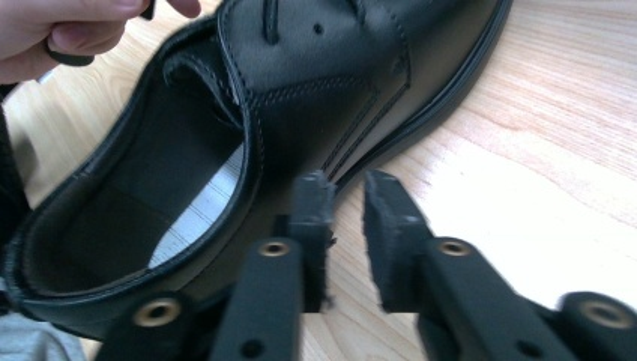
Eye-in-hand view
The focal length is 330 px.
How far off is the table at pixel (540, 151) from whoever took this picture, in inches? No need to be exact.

~6 inches.

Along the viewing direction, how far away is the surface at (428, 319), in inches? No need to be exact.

~3 inches.

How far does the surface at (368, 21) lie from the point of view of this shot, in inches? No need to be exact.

~5 inches.

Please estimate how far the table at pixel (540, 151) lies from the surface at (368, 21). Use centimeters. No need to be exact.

~10 centimeters.

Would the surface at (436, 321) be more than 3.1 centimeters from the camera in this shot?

Yes.

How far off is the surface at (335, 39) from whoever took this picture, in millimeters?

~116 millimeters.

